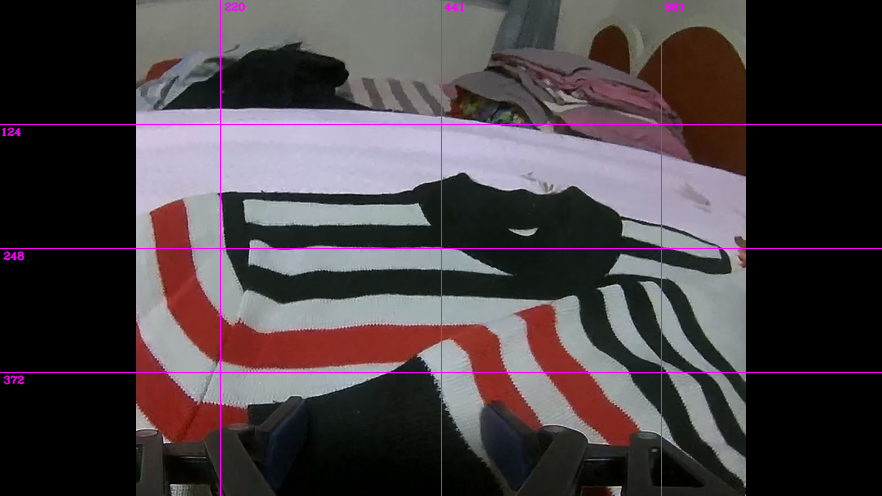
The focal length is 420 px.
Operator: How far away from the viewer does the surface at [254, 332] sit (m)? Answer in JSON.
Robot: {"estimate_m": 0.165}
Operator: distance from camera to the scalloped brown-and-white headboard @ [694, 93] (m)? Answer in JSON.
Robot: {"estimate_m": 1.171}
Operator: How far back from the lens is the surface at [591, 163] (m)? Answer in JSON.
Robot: {"estimate_m": 0.411}
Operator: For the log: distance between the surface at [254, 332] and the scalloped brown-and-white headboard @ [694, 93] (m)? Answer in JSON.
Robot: {"estimate_m": 1.494}
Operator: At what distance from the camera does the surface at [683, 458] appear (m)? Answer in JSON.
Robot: {"estimate_m": 0.077}
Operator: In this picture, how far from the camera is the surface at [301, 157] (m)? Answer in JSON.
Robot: {"estimate_m": 0.302}
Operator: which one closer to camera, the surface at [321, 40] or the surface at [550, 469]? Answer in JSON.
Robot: {"estimate": "surface at [550, 469]"}
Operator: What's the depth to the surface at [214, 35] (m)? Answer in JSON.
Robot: {"estimate_m": 1.344}
